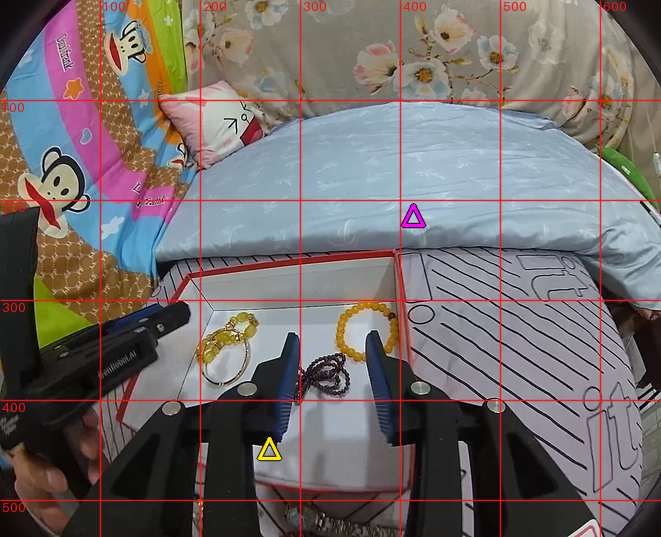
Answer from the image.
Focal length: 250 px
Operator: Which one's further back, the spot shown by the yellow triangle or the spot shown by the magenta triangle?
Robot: The spot shown by the magenta triangle
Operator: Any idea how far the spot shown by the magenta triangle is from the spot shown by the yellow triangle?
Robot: About 11.4 in
